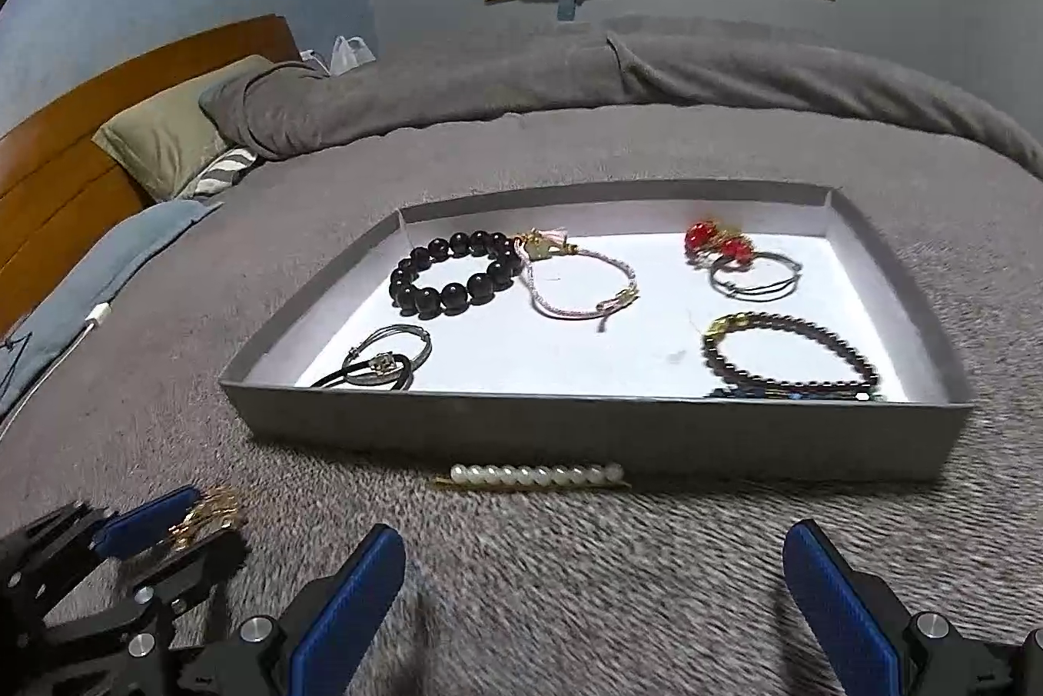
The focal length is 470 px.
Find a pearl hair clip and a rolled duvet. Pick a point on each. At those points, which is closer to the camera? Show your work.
Pearl hair clip: at (536, 472), depth: about 14.8 cm
Rolled duvet: at (634, 78), depth: about 61.0 cm
Depths: 14.8 < 61.0
Answer: pearl hair clip
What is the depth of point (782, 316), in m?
0.196
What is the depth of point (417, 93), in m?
0.719
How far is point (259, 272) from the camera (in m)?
0.366
